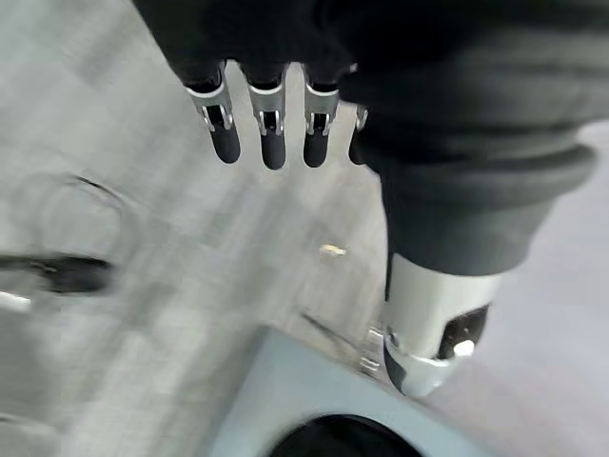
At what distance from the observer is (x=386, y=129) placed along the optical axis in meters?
0.063

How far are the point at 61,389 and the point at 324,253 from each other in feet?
2.478

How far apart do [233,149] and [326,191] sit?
0.858 meters

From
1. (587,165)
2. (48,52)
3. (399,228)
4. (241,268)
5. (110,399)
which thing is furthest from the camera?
(241,268)

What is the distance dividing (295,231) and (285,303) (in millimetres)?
229

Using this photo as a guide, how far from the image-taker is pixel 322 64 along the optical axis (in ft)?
0.225

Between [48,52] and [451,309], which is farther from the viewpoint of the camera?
[48,52]

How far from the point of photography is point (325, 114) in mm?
145

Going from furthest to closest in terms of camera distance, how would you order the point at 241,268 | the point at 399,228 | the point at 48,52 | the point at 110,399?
the point at 241,268, the point at 110,399, the point at 48,52, the point at 399,228

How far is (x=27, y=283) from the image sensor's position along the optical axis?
19.67 inches

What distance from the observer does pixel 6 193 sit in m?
0.469

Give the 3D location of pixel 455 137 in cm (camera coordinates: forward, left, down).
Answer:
(5.4, -2.7, -2.0)

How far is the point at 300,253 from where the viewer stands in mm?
958

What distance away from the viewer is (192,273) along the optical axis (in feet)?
2.327

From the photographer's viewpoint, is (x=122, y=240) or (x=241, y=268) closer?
(x=122, y=240)

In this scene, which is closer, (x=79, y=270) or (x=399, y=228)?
(x=399, y=228)

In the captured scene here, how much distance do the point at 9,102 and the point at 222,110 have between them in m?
0.558

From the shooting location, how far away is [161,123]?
62.2cm

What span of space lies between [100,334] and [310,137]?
64.2cm

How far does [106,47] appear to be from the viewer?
1.770 feet

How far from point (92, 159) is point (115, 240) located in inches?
6.11

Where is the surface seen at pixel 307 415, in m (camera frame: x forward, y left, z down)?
(0.556, 0.004, 0.317)

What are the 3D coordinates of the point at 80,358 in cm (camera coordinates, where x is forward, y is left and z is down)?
(57.1, 44.2, 21.6)
